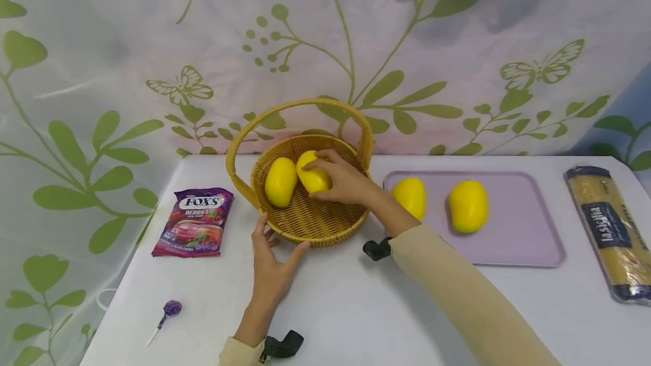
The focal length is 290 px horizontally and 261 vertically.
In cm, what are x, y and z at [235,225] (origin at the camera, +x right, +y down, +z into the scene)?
(-18.4, 9.7, 60.9)

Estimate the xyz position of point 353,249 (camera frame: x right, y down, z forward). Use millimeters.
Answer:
(53, 140, 563)

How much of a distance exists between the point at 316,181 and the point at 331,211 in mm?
87

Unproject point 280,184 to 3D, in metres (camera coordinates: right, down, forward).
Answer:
(-0.090, 0.002, 0.585)

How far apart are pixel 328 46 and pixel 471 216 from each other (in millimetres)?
406

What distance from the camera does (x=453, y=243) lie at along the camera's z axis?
0.52 m

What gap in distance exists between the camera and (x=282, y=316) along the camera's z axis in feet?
1.60

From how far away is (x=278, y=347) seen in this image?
1.451ft

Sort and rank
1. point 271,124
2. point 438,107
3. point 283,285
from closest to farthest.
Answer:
point 283,285
point 438,107
point 271,124

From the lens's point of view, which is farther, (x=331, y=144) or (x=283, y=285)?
(x=331, y=144)

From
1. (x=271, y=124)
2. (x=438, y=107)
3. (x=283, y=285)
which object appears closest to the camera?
(x=283, y=285)

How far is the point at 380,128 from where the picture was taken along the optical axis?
2.000 feet

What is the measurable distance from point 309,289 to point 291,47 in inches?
17.50

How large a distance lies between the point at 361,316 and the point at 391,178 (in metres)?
0.31

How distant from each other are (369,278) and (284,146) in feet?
1.13

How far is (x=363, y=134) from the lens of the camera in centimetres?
50.7

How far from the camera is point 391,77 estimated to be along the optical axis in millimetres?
489

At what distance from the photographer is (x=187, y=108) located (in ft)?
1.92

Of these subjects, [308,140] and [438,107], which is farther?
[308,140]

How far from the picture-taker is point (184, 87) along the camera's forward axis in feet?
1.75

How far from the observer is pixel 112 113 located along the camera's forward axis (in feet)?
1.81

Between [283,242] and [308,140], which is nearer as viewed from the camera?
[283,242]

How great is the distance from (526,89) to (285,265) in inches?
21.02
